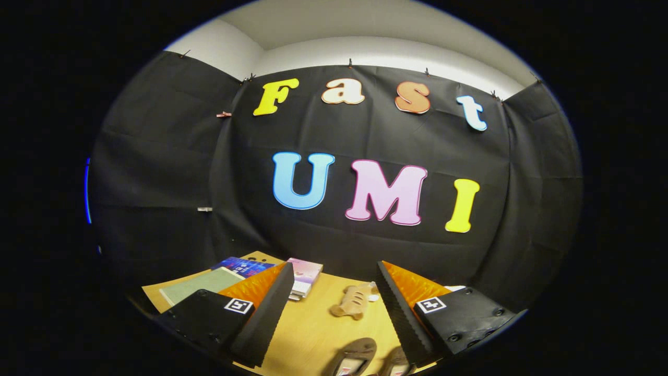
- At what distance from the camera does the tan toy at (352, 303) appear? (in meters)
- 0.461 meters
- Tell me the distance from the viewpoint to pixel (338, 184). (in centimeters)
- 82.0 centimeters
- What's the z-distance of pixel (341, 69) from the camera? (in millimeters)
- 830 millimeters
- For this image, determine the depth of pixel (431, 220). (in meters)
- 0.732 meters
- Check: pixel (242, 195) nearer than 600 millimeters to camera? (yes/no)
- no
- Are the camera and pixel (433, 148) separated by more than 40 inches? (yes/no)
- no
